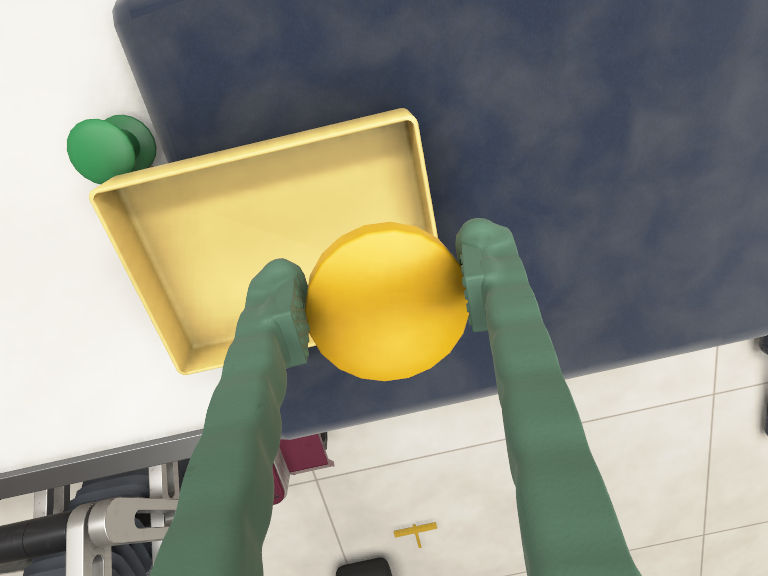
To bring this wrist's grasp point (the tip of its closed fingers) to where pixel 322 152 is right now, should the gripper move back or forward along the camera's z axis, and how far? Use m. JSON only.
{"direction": "forward", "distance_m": 0.148}

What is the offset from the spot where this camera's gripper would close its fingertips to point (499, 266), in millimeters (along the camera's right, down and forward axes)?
(33, -1, -35)

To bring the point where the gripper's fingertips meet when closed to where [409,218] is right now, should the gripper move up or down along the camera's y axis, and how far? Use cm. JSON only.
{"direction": "up", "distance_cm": 4.4}

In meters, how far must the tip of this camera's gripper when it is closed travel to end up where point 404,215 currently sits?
0.179

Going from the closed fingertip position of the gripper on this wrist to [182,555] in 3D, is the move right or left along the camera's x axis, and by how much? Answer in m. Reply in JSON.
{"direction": "left", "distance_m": 0.029}

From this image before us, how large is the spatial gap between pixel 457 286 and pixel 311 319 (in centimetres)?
4.9

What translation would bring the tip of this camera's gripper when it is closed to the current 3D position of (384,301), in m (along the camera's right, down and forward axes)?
(0.001, 0.009, -0.014)

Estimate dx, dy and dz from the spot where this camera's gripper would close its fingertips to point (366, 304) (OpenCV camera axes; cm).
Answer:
(-0.5, 1.0, -1.4)

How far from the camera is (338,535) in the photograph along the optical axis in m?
1.569

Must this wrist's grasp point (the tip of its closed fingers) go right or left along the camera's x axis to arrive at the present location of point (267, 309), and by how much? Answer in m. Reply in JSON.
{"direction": "left", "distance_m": 0.034}

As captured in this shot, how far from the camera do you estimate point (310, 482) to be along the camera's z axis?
4.834 feet

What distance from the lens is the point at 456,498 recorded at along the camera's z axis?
5.044 ft

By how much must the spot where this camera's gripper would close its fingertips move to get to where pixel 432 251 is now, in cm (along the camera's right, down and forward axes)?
(1.6, -0.7, -1.7)

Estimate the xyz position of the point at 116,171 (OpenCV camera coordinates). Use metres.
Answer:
(-0.174, -0.076, 0.319)

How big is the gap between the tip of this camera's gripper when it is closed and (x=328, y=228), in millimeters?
180

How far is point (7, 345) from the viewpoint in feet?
1.355

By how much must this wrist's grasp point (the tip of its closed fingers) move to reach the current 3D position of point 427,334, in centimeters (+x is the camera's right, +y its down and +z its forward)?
(1.5, 2.1, -0.8)

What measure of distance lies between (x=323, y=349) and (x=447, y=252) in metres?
0.053

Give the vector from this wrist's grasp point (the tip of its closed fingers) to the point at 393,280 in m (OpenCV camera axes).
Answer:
(0.004, 0.003, -0.017)

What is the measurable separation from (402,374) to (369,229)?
5.3 cm
